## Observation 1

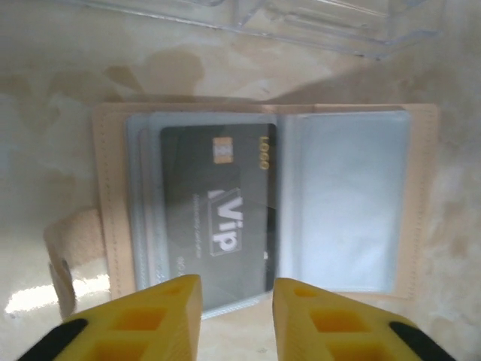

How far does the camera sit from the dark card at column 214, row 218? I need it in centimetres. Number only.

13.6

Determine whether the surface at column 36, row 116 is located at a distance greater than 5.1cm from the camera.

yes

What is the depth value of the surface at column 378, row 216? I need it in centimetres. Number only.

15.0

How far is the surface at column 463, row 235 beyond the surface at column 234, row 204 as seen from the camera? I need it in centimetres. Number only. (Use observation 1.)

11.5

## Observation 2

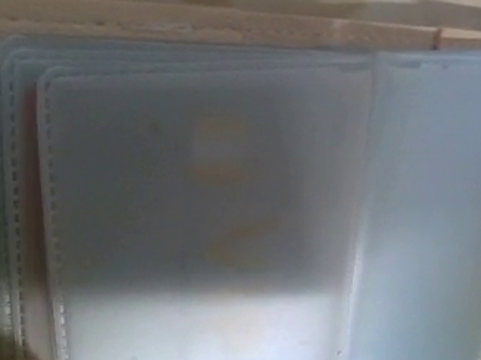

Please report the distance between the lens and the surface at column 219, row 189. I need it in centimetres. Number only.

9.4

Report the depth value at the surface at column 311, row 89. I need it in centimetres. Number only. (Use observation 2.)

9.7

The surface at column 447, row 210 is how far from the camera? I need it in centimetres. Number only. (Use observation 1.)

23.6

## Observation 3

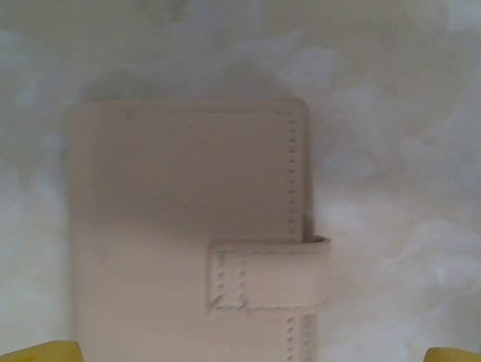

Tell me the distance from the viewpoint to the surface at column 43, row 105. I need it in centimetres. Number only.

14.8

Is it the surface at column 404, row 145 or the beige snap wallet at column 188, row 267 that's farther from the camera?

surface at column 404, row 145

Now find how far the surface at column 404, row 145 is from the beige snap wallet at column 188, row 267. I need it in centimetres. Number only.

8.5

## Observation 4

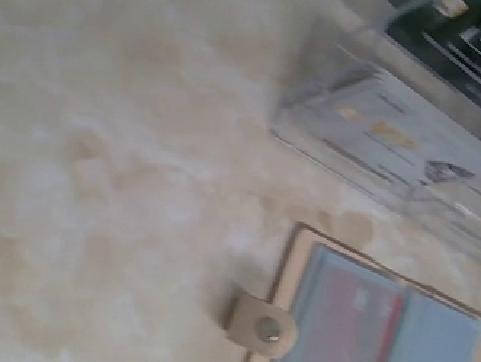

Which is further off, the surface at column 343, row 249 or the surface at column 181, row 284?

surface at column 343, row 249

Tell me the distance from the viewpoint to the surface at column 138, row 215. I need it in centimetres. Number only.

24.6

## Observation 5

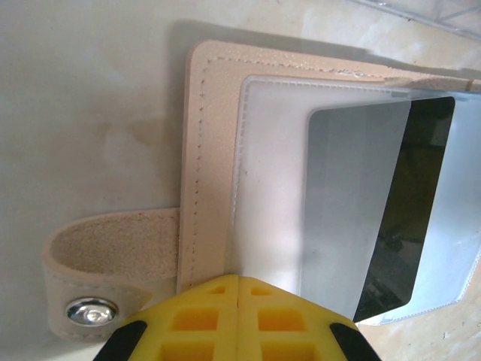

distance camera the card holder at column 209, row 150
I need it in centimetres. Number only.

7.3

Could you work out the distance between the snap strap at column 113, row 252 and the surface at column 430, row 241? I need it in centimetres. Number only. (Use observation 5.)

12.5

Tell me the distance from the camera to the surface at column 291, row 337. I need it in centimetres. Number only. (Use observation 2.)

11.3

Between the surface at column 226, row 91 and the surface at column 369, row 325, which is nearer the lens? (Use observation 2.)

surface at column 226, row 91

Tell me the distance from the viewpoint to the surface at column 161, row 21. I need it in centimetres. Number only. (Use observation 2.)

9.2

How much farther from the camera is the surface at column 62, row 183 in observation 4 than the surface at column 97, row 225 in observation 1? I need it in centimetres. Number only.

10.7

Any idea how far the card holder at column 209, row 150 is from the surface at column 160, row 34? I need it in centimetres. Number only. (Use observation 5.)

2.8

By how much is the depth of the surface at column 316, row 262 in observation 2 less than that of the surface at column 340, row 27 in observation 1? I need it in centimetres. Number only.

4.7

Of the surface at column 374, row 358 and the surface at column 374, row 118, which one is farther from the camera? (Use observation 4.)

surface at column 374, row 358

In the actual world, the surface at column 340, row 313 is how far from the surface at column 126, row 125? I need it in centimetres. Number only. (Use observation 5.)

10.5

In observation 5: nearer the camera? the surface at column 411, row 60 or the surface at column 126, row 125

surface at column 126, row 125

